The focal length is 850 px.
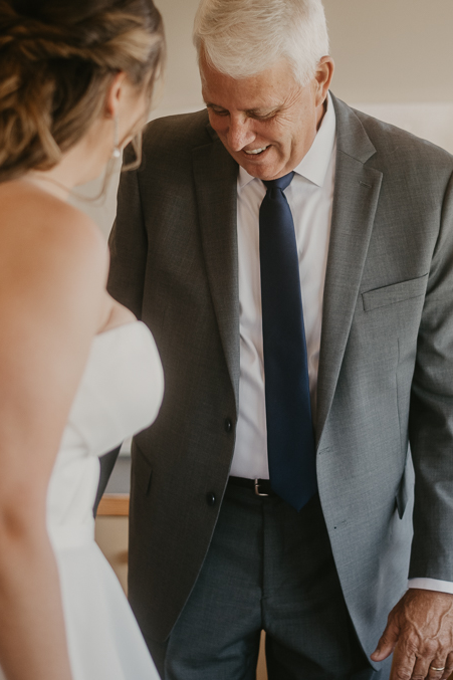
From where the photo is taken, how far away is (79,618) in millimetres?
1040

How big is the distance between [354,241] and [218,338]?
0.89ft

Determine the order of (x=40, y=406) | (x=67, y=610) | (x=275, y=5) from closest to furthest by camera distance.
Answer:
1. (x=40, y=406)
2. (x=67, y=610)
3. (x=275, y=5)

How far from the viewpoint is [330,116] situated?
1446 millimetres

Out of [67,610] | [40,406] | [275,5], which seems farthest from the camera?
[275,5]

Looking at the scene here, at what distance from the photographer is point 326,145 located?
1.43 meters

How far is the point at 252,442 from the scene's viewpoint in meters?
1.39

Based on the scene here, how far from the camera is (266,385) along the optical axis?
53.8 inches

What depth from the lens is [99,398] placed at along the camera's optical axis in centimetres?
100

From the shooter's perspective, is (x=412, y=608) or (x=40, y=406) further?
(x=412, y=608)

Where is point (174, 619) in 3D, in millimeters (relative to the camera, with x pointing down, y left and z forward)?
(453, 84, 1421)

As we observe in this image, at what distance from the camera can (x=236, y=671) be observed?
4.88 feet

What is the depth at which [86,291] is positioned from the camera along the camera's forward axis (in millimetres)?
860

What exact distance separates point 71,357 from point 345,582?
2.40 ft

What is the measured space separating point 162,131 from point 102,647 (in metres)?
0.90

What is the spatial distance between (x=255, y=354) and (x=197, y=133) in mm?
421

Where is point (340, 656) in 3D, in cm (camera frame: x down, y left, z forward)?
(52, -19, 143)

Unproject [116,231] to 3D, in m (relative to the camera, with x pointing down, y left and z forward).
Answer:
(-0.20, 0.20, 1.52)

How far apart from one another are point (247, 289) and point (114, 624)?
569 mm

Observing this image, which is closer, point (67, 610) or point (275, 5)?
point (67, 610)

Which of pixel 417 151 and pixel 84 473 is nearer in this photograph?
pixel 84 473

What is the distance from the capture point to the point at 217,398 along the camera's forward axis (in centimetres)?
138

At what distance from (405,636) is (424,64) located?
1519mm
